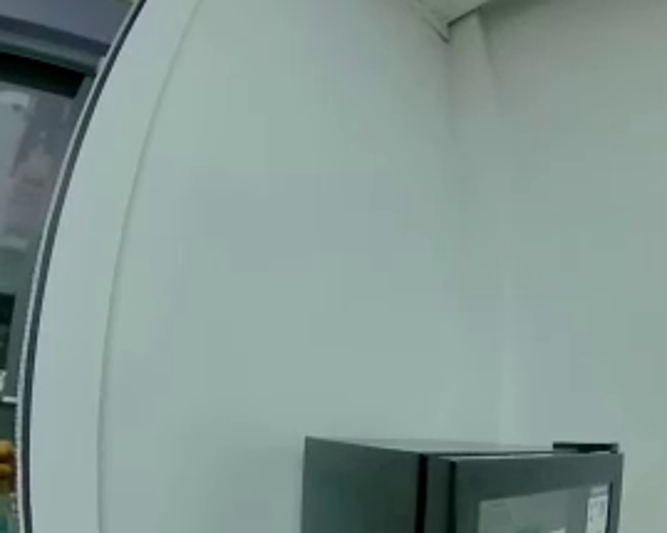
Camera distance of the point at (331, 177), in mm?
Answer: 890 millimetres
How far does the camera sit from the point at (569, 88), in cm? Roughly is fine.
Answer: 113 centimetres
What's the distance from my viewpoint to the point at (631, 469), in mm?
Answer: 640 millimetres
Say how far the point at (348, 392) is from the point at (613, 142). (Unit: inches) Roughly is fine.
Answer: 41 inches
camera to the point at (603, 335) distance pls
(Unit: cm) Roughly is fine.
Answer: 82 centimetres
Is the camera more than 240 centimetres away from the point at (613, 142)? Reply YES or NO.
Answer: NO
